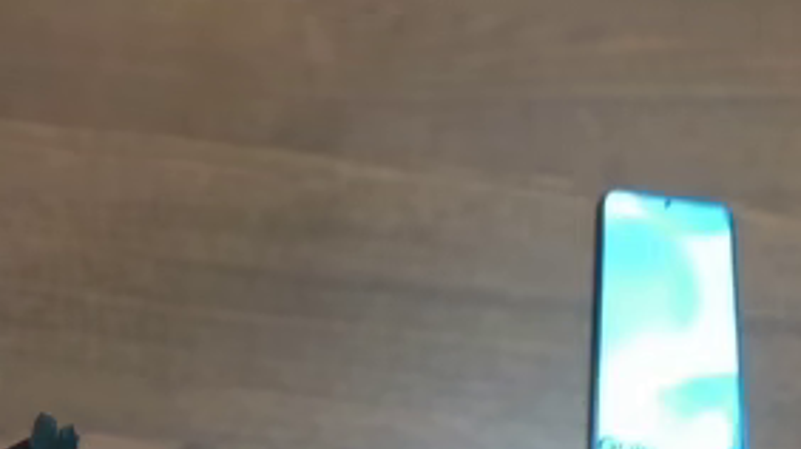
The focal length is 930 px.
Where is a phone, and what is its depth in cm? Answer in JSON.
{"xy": [671, 441], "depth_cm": 44.1}
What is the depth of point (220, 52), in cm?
53.3
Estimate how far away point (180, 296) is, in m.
0.449
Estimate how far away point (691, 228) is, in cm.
50.9
